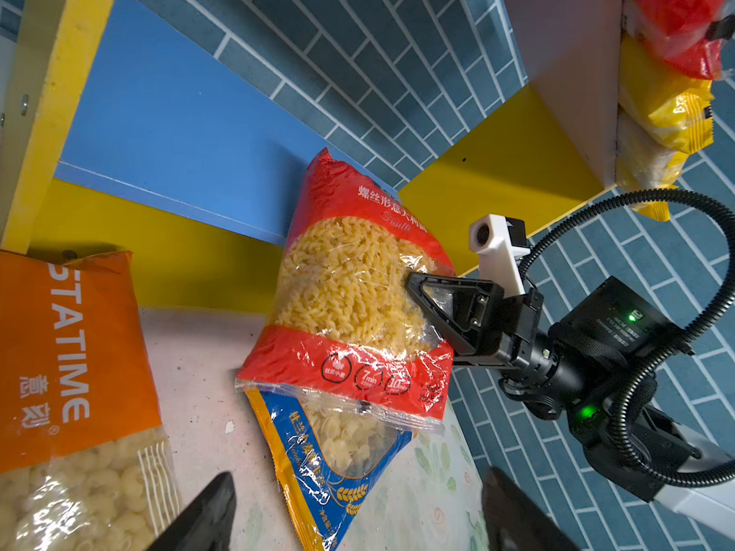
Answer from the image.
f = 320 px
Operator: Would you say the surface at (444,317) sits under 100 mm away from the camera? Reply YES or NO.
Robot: NO
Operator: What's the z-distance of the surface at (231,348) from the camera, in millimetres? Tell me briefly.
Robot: Along the camera's viewing axis, the surface at (231,348) is 352 mm out.
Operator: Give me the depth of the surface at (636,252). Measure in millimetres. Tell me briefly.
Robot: The estimated depth of the surface at (636,252) from the camera is 624 mm.
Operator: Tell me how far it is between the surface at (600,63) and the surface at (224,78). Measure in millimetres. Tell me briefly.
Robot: The straight-line distance between the surface at (600,63) and the surface at (224,78) is 335 mm.
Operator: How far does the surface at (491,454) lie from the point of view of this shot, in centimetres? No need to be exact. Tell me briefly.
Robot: The distance from the camera to the surface at (491,454) is 71 cm.
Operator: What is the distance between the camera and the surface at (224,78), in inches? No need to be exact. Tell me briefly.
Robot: The surface at (224,78) is at a depth of 13 in.
